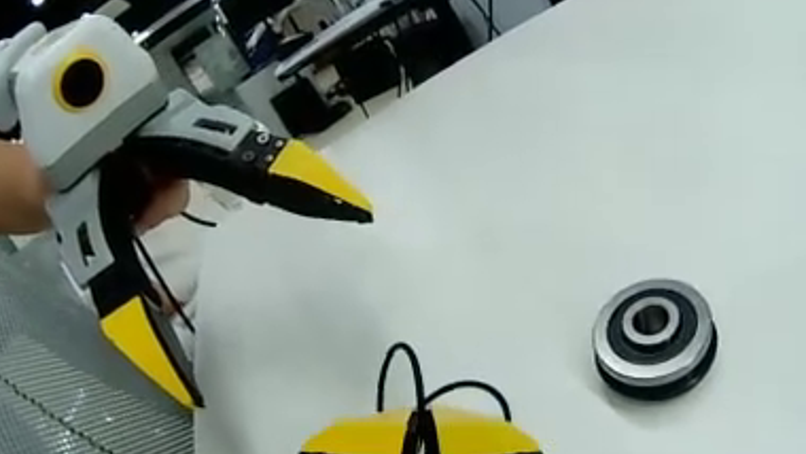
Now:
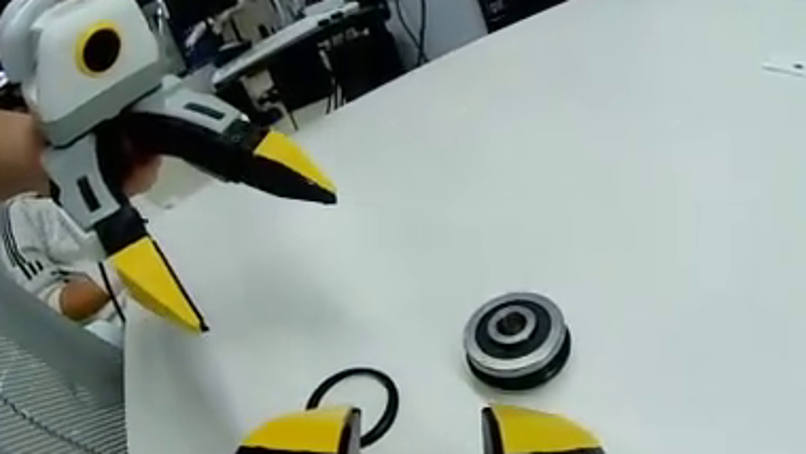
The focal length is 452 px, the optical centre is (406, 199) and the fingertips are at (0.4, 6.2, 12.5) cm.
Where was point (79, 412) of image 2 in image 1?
[145, 432]
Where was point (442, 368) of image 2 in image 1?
[565, 374]
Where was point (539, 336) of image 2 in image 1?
[685, 334]
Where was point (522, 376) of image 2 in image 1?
[664, 384]
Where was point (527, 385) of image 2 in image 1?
[667, 394]
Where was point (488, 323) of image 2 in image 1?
[622, 319]
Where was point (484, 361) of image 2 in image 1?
[618, 367]
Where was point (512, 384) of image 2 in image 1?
[650, 394]
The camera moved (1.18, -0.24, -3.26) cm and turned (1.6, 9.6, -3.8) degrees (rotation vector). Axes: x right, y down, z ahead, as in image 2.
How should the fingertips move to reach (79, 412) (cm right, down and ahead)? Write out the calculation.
Match in image 1: (145, 432)
Lens distortion: too large to triangulate
Depth by eye: about 20.4 cm
Right of the camera: about -20.5 cm
Down from the camera: about 13.4 cm
From the fingertips = (right, down, depth) - fingertips = (-20.5, 13.4, 20.4) - (0.4, 6.2, 12.5) = (-20.9, 7.2, 7.9) cm
Between the fingers? no
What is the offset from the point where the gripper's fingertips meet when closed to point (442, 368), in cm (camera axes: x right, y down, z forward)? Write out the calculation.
Match in image 1: (565, 374)
Lens distortion: too large to triangulate
Depth by eye: about 18.7 cm
Right of the camera: about 1.6 cm
Down from the camera: about 7.4 cm
From the fingertips = (right, down, depth) - fingertips = (1.6, 7.4, 18.7) - (0.4, 6.2, 12.5) = (1.2, 1.2, 6.2) cm
Between the fingers? no
